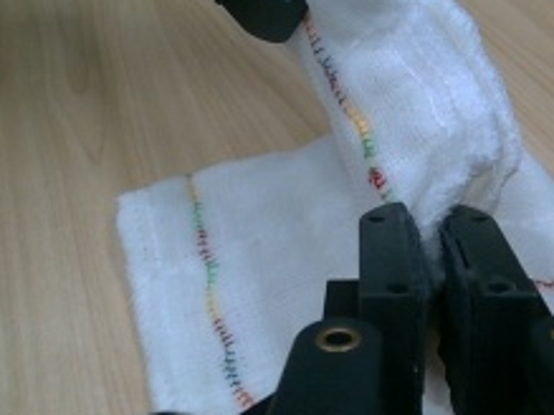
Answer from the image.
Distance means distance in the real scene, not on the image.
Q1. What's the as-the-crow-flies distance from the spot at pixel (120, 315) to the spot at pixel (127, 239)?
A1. 0.032 meters

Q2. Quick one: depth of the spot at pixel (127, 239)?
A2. 0.223 meters

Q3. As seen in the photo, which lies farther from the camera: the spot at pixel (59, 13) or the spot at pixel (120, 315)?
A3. The spot at pixel (59, 13)

